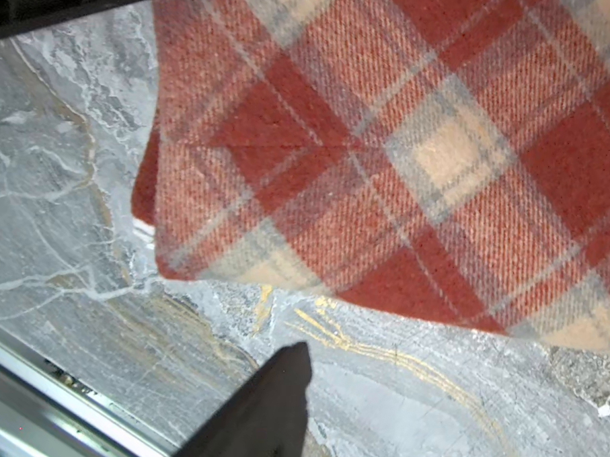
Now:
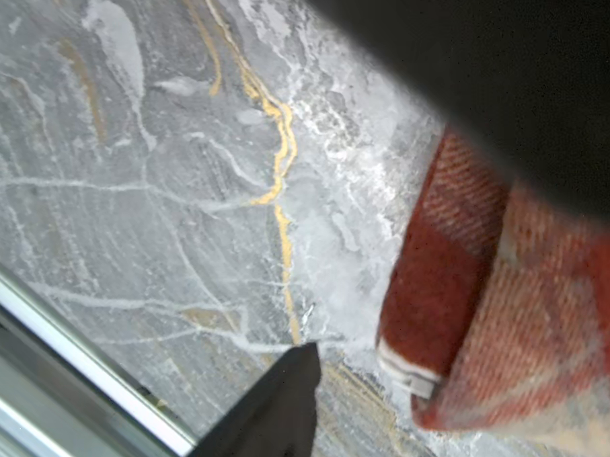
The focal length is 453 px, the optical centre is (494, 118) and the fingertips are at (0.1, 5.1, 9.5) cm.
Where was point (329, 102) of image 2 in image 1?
[110, 104]
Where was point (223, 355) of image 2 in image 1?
[83, 308]
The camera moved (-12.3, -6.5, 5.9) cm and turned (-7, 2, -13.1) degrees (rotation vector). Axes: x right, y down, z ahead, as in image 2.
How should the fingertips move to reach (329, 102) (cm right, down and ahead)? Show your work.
Same point in image 1: (110, 104)
Lens distortion: small
Without the rotation = (110, 104) rotated by (7, -2, 13.1) degrees = (93, -47)
Disparity in x = 93 - 329 = -236 px
Pixels from centre = 93 - 494 = -401 px
Depth = (focal length * move right - pixels from centre * move ahead) / disparity = (453 * (-12.3) - (-401) * 5.9) / (-236) = (-5571.9 - (-2365.9)) / (-236) = -3206 / (-236) = 13.6 cm
Right of the camera = (x - centre x) * depth / focal length = (329 - 494) * 13.6 / 453 = -5.0 cm
Down from the camera = (y - centre y) * depth / focal length = (102 - 118) * 13.6 / 453 = -0.5 cm
Offset = (right, down, depth) - fingertips = (-5.0, -0.5, 13.6) - (0.1, 5.1, 9.5) = (-5.1, -5.6, 4.1) cm
If I closed now, would that point be between the fingertips? no
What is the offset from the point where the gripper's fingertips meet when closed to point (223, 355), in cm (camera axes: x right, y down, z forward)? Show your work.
Same point in image 1: (83, 308)
Lens distortion: small
Without the rotation = (83, 308) rotated by (7, -2, 13.1) degrees = (40, 153)
Disparity in y = 153 - 355 = -202 px
Pixels from centre = 153 - 118 = 35 px
Depth = (focal length * move down - pixels from centre * move ahead) / disparity = (453 * (-6.5) - 35 * 5.9) / (-202) = (-2944.5 - 206.5) / (-202) = -3151 / (-202) = 15.6 cm
Right of the camera ≈ -9.3 cm
Down from the camera ≈ 7.7 cm
Offset = (right, down, depth) - fingertips = (-9.3, 7.7, 15.6) - (0.1, 5.1, 9.5) = (-9.4, 2.6, 6.1) cm
If I closed now, would that point be between the fingertips? no
